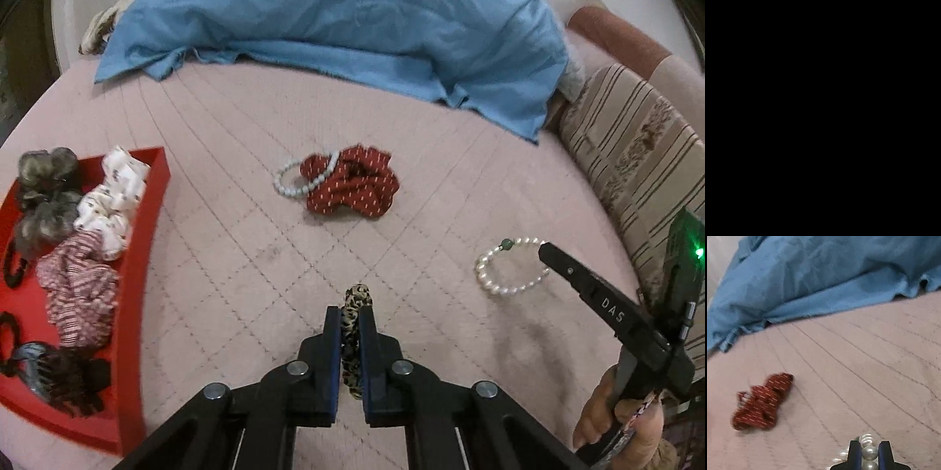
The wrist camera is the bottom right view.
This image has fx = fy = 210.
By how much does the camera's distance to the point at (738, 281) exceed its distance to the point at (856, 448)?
Approximately 55.5 cm
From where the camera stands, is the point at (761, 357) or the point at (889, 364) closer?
The point at (889, 364)
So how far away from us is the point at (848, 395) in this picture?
Approximately 22.8 cm
